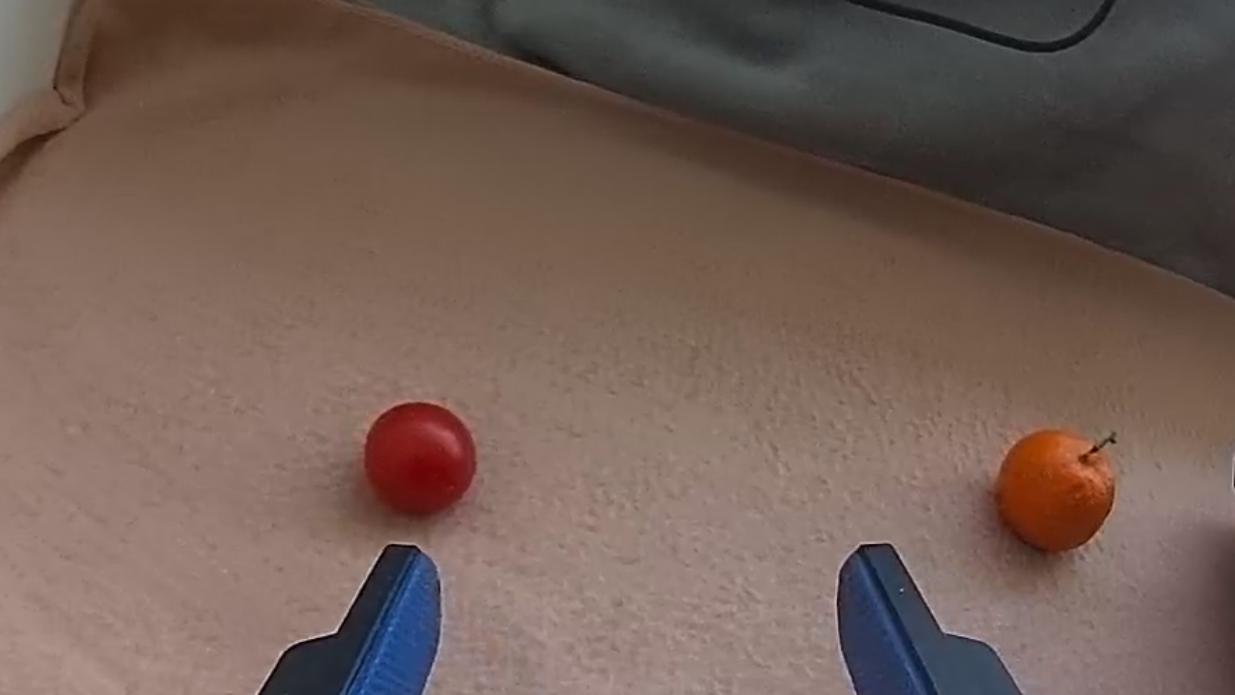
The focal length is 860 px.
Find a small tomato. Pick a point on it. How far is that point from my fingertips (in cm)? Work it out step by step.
Where the fingertips would meet: pixel (639, 565), depth ≈ 13.1 cm
Small tomato: pixel (421, 455), depth ≈ 17.9 cm
Ahead = object depth - fingertip depth = 17.9 - 13.1 = 4.8 cm
Right of the fingertips ≈ -4.7 cm
Down from the fingertips ≈ -1.0 cm
Total distance = sqrt(ahead^2 + right^2 + down^2) = sqrt(4.8^2 + (-4.7)^2 + (-1.0)^2) = 6.8 cm
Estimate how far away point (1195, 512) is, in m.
0.27
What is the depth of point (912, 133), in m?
0.32
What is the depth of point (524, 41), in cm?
31.5
